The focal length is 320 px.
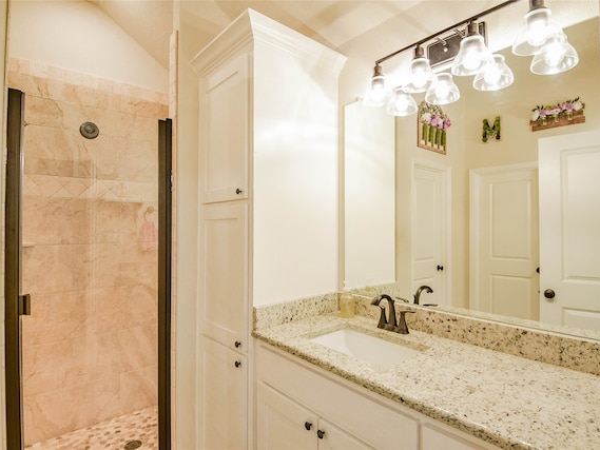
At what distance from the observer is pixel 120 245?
240cm

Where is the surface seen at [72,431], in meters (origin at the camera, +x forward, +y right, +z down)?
(2.21, -1.51, 1.37)

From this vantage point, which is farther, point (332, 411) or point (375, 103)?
point (375, 103)

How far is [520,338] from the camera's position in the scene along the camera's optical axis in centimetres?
106

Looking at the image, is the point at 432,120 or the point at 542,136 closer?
the point at 542,136

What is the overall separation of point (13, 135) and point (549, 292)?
2.13 m

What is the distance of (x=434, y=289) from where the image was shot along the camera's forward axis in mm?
1382

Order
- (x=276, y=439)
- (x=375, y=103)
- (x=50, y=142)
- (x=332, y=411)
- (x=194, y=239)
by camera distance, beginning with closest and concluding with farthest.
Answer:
(x=332, y=411) → (x=276, y=439) → (x=375, y=103) → (x=194, y=239) → (x=50, y=142)

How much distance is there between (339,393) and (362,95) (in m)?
1.38

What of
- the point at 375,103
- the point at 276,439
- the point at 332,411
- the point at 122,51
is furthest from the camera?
the point at 122,51

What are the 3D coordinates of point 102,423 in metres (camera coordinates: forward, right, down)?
(2.31, -1.37, 1.38)

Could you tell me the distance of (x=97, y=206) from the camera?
2.32 metres

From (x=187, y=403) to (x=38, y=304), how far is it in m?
1.20

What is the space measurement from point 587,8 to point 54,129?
9.03ft

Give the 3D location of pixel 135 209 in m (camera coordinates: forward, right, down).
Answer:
(2.45, -1.21, -0.12)

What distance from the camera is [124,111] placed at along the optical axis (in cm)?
250

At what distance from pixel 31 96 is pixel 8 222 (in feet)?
4.03

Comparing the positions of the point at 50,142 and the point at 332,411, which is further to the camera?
the point at 50,142

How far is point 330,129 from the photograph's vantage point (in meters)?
1.68

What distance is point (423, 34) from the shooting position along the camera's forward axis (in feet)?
4.54

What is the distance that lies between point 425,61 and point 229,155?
95cm

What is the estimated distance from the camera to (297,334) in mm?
1329

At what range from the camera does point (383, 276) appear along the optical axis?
1.61 meters
